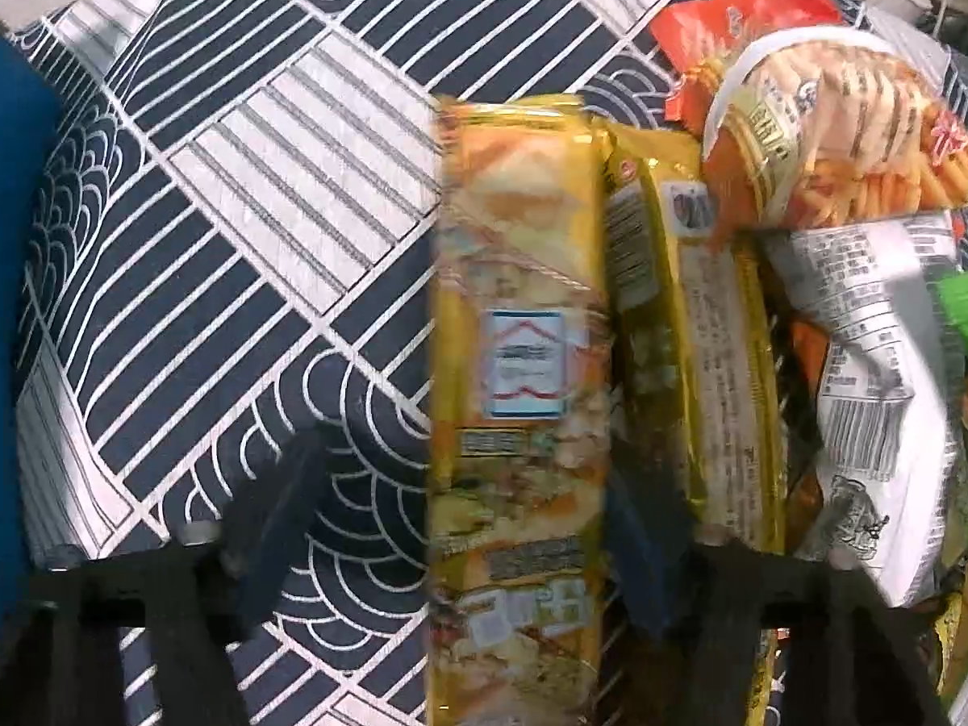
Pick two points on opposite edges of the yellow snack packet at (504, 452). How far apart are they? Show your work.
Actual size ≈ 3.9 cm
Edge pixels: (431, 451), (608, 455)
Apparent size = √((608 − 431)² + (455 − 451)²) = 177 px
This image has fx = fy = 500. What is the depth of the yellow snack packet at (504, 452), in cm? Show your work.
Depth = focal length × actual size ÷ apparent size = 500 × 3.9 ÷ 177 = 11.0 cm
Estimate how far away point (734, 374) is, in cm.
10.7
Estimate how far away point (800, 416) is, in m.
0.117
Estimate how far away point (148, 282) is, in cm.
12.3
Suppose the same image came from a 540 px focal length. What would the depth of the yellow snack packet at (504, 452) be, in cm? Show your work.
Depth = focal length × actual size ÷ apparent size = 540 × 3.9 ÷ 177 = 11.9 cm
